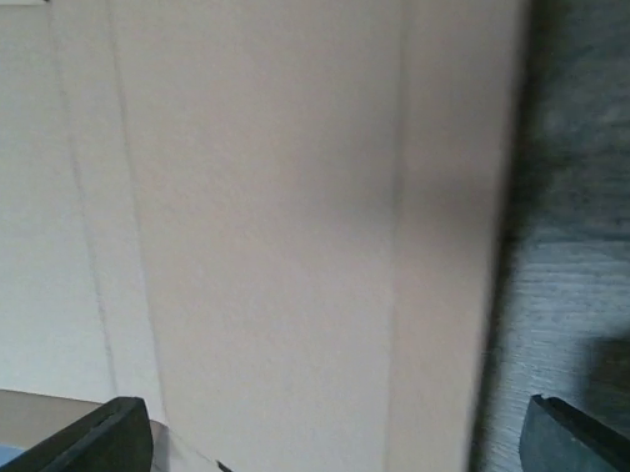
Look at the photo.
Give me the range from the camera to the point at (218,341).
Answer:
approximately 20.5 centimetres
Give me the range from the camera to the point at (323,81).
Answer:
approximately 12.7 centimetres
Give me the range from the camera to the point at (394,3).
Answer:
approximately 10.8 centimetres
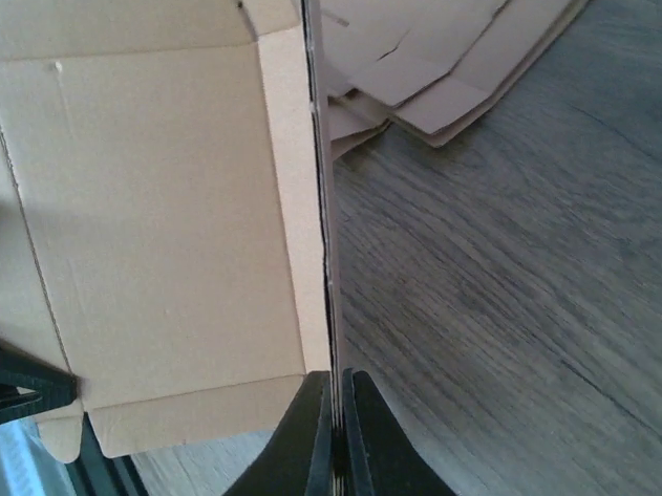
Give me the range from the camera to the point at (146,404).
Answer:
approximately 24.1 centimetres
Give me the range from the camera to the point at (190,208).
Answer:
approximately 21.1 centimetres
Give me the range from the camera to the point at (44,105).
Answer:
approximately 19.0 centimetres
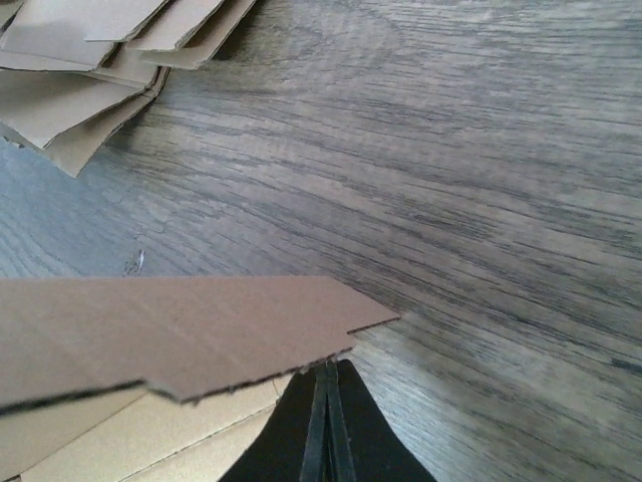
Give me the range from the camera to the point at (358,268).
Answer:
approximately 12.7 centimetres
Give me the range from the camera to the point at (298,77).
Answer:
approximately 15.5 centimetres
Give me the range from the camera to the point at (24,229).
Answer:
approximately 27.7 centimetres
